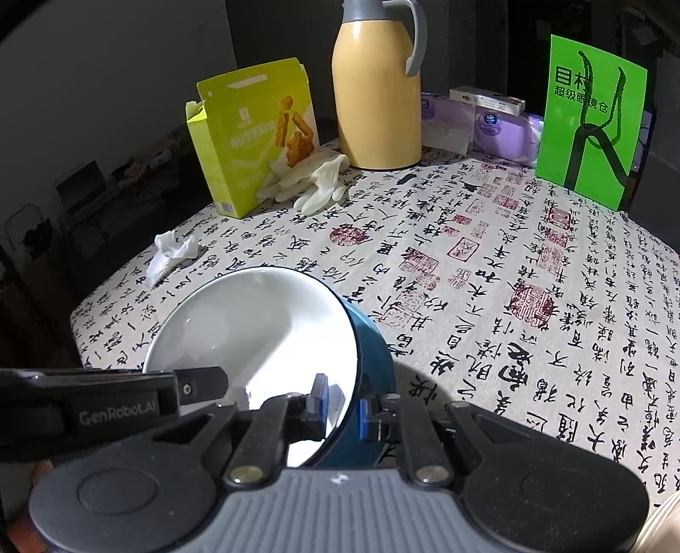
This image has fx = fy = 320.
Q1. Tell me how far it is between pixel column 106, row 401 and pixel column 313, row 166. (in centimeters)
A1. About 43.2cm

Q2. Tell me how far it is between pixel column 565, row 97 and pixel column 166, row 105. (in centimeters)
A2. About 246.0cm

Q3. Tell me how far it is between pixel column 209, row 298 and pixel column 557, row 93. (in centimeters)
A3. About 57.5cm

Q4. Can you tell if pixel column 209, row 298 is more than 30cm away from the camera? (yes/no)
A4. No

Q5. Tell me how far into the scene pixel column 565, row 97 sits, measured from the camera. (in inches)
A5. About 12.9in

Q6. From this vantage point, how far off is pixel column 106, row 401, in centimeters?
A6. About 7.6cm

